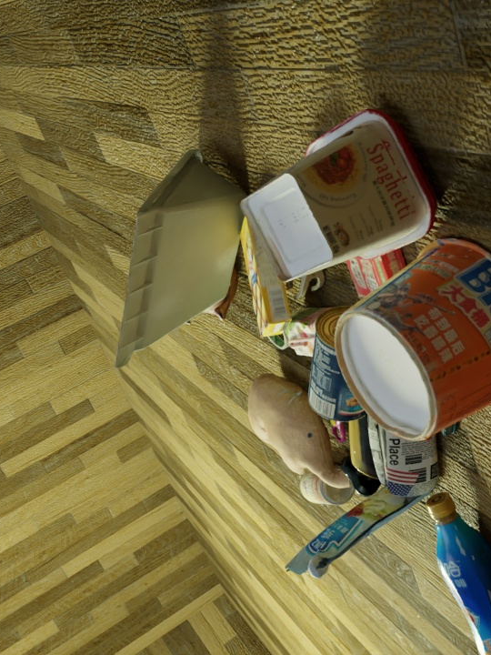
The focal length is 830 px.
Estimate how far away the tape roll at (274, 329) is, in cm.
119.3
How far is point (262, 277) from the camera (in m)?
1.006
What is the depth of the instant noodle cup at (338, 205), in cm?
68.8
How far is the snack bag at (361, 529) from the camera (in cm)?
101.8
